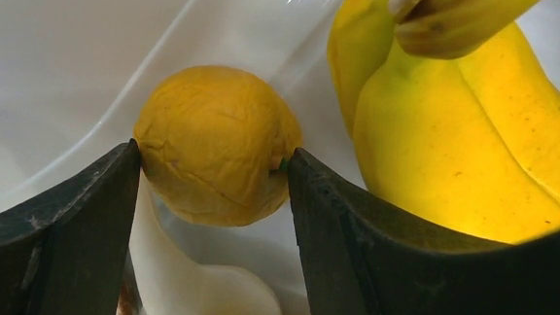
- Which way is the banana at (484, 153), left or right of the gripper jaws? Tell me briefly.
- right
